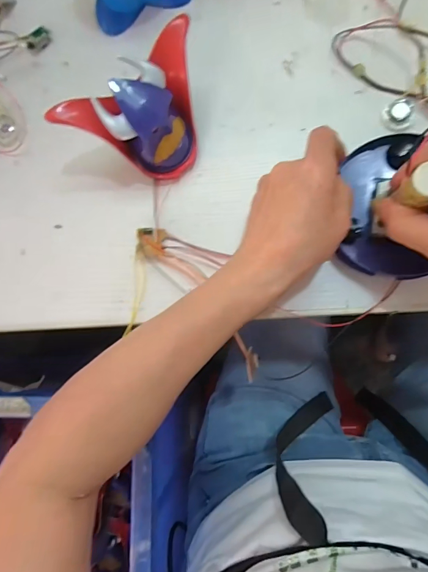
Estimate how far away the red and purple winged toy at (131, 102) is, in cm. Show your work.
Edge pixels: (176, 16), (175, 179)
True size ~ 13.3 cm
Size in the image = sqrt((176 - 175)**2 + (179 - 16)**2) = 163 px
Focal length ~ 370 px
Distance from the camera = focal length * true size / size in the image = 370 * 13.3 / 163 = 30.2 cm
